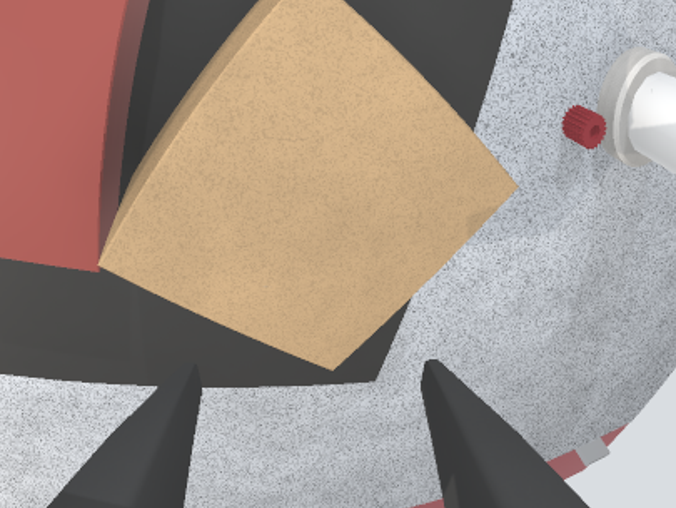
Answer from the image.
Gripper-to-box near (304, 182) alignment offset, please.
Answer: The offset is 0.1cm to the left and 4.2cm up.
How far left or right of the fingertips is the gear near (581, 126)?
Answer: Looks like 16.9cm to the right.
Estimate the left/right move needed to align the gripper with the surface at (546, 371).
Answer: 26.4cm to the right, roughly.
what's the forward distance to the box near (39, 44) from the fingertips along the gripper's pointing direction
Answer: Around 5.1cm forward.
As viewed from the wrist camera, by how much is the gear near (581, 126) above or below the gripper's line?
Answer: You need 5.3cm up.
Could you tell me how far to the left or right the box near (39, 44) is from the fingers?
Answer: For the box near (39, 44): 9.5cm to the left.
